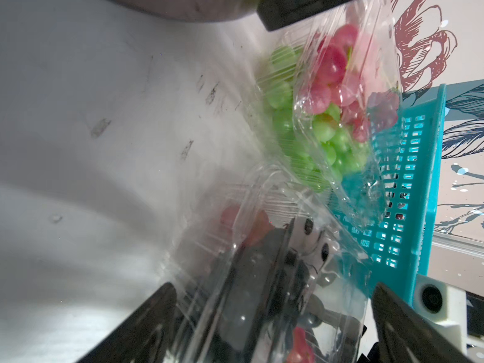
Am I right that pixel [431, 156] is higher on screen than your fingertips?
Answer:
Yes.
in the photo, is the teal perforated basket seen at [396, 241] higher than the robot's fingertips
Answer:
Yes.
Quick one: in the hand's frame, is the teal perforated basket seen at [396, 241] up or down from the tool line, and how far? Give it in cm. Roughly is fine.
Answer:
It's 5 cm down.
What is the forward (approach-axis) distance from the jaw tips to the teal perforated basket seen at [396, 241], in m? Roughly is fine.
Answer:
Roughly 0.08 m.
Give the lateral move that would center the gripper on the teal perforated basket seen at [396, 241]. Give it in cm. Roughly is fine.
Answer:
It's 11 cm right.
